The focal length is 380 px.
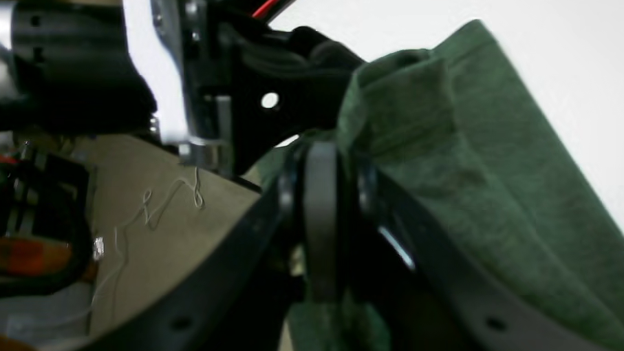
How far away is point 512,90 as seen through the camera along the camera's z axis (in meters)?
0.193

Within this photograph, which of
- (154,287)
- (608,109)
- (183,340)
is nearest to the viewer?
(183,340)

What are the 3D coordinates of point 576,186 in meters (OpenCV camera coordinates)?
(0.124, 0.005, 0.162)

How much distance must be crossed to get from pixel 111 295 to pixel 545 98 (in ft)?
6.080

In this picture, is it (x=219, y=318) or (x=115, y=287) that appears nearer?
(x=219, y=318)

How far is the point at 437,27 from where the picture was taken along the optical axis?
0.772 ft

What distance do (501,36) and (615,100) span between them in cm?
7.2

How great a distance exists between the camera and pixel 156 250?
62.83 inches

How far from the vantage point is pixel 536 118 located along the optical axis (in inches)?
7.15

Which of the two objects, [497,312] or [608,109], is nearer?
[497,312]

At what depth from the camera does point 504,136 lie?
0.189 m

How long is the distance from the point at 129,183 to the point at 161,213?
1.147 feet

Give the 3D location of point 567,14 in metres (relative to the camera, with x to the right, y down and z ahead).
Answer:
(0.136, -0.085, 0.187)

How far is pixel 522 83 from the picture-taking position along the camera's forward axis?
0.191 m

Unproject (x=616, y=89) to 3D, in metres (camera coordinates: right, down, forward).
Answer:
(0.144, -0.041, 0.163)

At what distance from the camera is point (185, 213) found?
1.567 metres

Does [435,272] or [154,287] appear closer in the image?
[435,272]

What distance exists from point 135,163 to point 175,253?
0.631m

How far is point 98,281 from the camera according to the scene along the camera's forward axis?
177.1cm

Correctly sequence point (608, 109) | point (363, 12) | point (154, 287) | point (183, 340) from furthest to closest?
point (154, 287)
point (363, 12)
point (608, 109)
point (183, 340)

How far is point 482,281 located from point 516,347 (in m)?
0.017

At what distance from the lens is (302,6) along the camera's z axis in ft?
1.062

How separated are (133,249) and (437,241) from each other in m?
1.820
